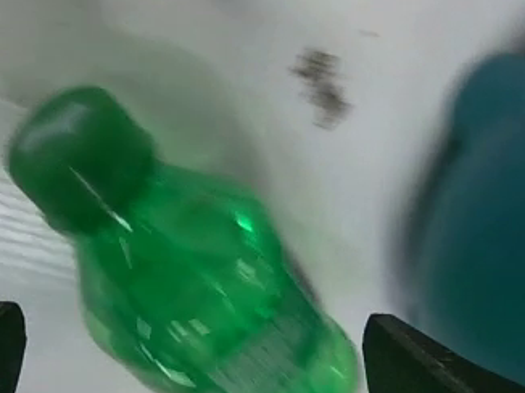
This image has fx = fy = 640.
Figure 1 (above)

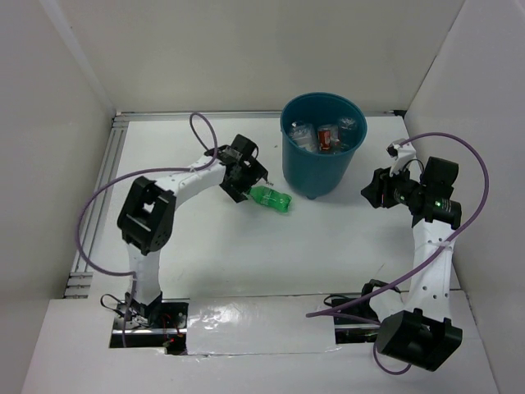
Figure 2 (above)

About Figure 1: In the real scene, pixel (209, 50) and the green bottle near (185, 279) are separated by 6.5cm, point to point.
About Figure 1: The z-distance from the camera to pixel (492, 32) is 22.3cm.
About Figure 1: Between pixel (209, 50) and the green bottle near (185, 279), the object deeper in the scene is pixel (209, 50).
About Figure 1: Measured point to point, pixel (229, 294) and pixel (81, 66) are 6.8cm apart.
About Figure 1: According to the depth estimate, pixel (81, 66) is 16.0cm from the camera.
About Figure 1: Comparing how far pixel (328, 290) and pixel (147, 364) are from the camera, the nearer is pixel (147, 364).
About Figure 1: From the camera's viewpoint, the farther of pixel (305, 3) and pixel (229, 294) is pixel (305, 3).
